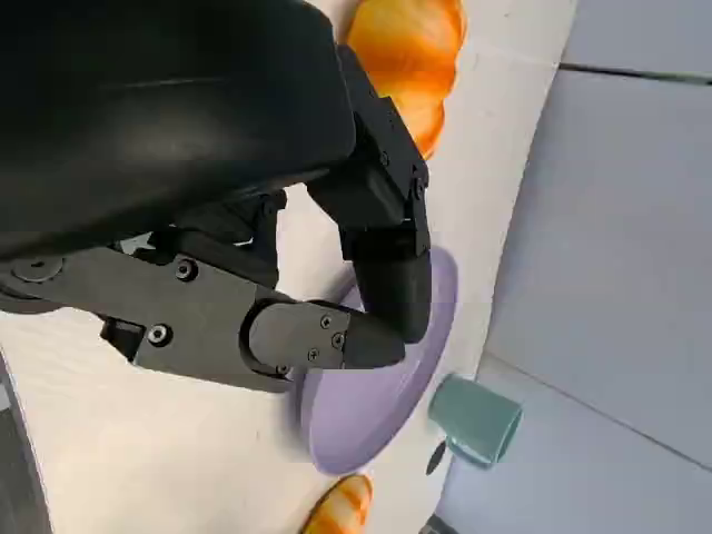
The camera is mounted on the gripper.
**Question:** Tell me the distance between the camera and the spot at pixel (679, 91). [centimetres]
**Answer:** About 42 cm

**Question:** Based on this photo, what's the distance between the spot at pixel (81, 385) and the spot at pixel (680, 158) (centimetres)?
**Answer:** About 52 cm

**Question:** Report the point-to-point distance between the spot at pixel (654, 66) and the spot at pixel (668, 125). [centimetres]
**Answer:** About 6 cm

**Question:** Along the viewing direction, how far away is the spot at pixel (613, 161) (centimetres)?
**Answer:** About 47 cm

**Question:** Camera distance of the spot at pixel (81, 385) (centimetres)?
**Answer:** About 17 cm

